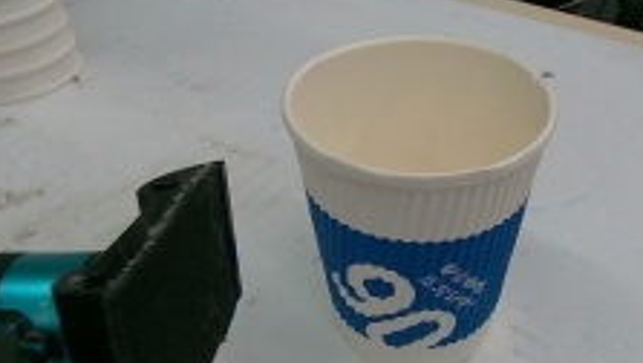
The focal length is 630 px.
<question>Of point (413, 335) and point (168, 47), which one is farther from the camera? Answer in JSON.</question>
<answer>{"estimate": "point (168, 47)"}</answer>
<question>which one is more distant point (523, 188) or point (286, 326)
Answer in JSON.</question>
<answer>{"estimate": "point (286, 326)"}</answer>
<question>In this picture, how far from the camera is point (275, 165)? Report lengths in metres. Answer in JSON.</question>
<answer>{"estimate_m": 0.315}</answer>
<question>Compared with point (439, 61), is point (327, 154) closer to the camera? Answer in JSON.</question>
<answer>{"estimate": true}</answer>
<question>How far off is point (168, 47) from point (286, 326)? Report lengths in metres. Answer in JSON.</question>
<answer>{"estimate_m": 0.260}</answer>
